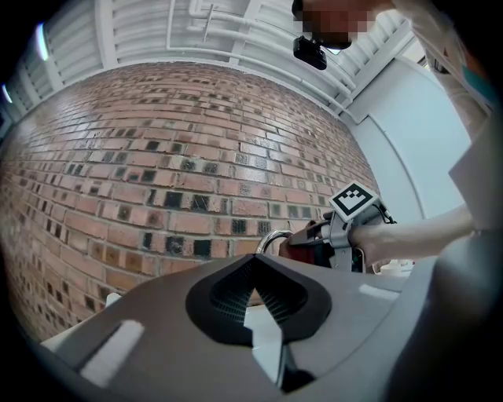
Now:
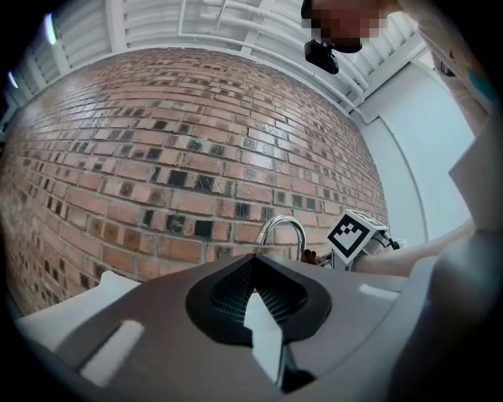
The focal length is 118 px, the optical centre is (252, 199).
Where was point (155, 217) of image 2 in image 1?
[154, 240]
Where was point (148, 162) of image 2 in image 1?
[144, 184]
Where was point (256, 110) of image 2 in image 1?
[246, 123]
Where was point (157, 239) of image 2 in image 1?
[158, 260]
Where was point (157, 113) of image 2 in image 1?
[149, 133]
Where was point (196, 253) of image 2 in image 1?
hidden
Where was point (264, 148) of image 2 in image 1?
[256, 162]
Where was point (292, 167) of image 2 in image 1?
[286, 178]
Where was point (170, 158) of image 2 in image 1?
[164, 179]
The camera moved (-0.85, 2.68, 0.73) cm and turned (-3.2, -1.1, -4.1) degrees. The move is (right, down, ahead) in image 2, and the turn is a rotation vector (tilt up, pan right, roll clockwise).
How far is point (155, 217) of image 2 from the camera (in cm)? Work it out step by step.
Match in image 1: (154, 240)
Lens distortion: too large to triangulate
Depth by eye ~ 25.2 cm
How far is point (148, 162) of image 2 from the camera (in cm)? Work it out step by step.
Match in image 1: (144, 184)
Lens distortion: too large to triangulate
Depth by eye ~ 27.6 cm
